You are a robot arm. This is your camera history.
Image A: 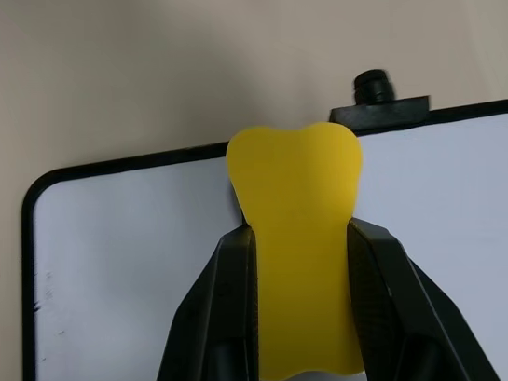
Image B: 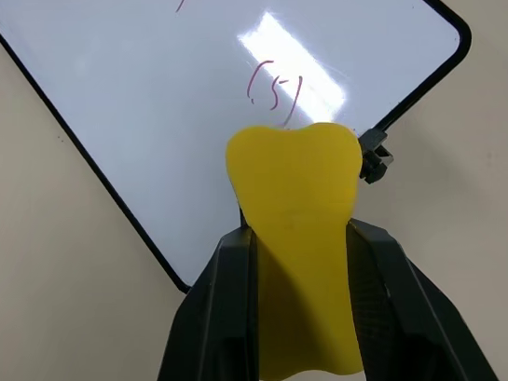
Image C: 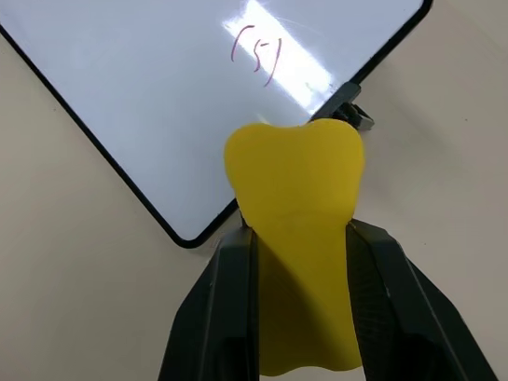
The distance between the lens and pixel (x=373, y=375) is 7.1 cm.
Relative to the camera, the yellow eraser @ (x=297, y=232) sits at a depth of 9.3 cm.
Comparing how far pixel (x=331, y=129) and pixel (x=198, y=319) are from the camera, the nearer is pixel (x=198, y=319).
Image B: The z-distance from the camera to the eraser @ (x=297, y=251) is 9.4 cm.
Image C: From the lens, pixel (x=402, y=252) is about 7.3 cm away.
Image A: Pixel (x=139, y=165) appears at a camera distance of 11.1 cm.
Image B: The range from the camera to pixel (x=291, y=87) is 15.9 cm.
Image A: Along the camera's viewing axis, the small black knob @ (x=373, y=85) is 11.4 cm out.
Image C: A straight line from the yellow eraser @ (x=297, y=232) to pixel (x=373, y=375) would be 3.7 cm long.
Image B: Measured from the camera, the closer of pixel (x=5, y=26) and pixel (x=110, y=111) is pixel (x=110, y=111).
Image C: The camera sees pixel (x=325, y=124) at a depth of 9.9 cm.
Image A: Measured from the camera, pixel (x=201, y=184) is 11.0 cm away.
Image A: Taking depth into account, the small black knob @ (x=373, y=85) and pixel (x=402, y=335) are 7.9 cm apart.
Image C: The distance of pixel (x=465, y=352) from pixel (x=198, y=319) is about 4.5 cm.
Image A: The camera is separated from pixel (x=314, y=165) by 9.7 cm.
